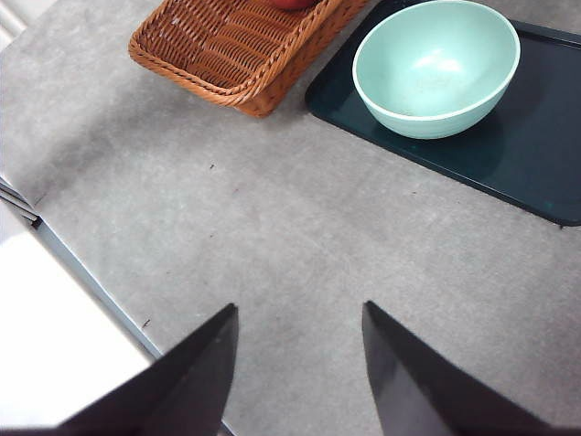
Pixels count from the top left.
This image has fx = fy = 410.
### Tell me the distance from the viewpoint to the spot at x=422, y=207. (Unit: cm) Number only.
32.2

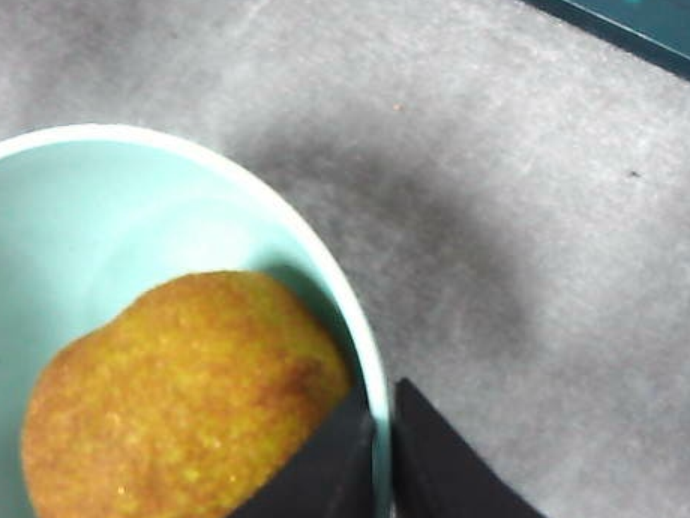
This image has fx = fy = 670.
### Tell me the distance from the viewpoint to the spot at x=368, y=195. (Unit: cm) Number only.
17.1

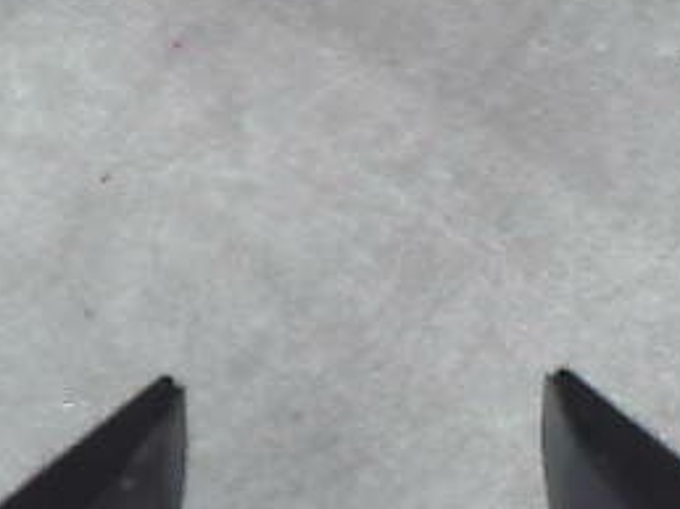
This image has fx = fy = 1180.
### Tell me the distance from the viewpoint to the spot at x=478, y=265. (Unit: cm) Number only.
32.2

